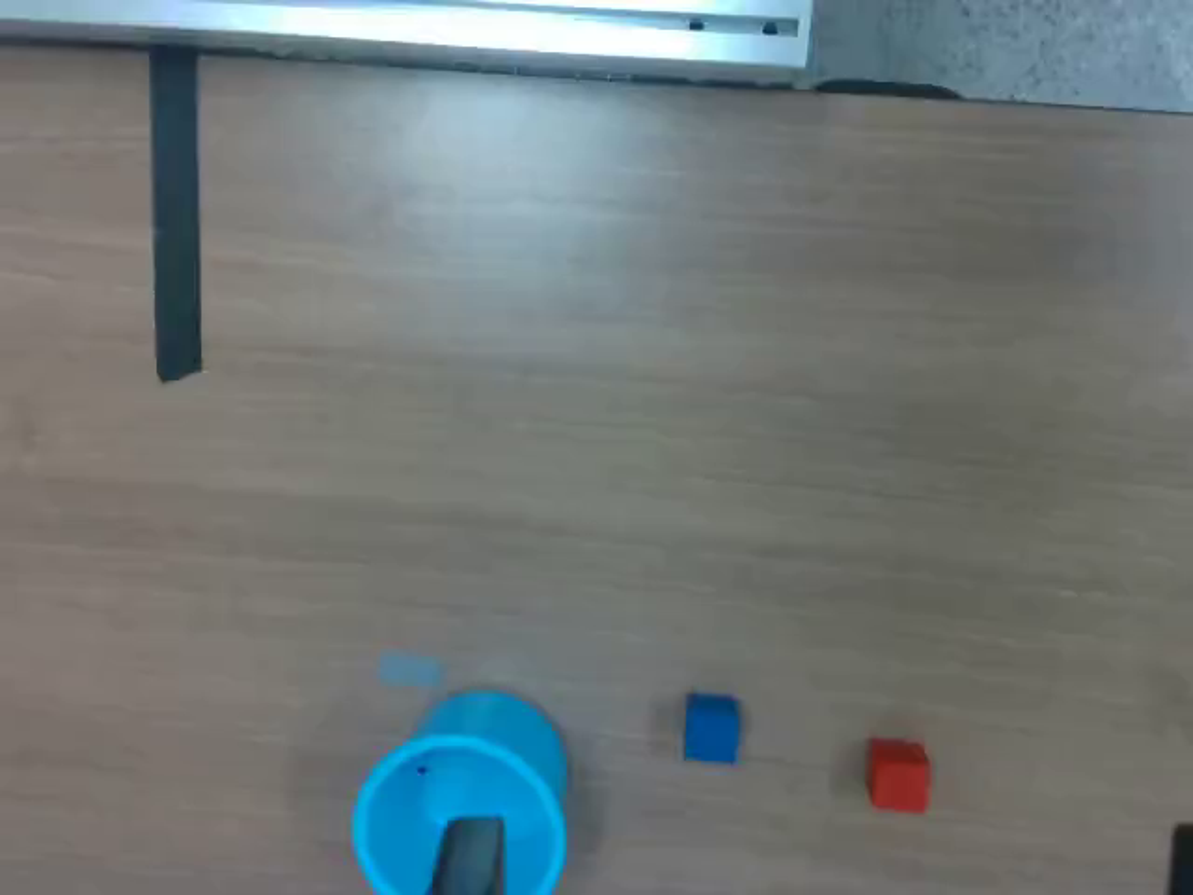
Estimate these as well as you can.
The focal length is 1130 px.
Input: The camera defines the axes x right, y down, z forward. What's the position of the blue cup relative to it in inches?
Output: (-1.6, 5.4, 20.5)
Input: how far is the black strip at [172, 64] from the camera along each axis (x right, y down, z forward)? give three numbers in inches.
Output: (-7.8, -7.2, 21.4)
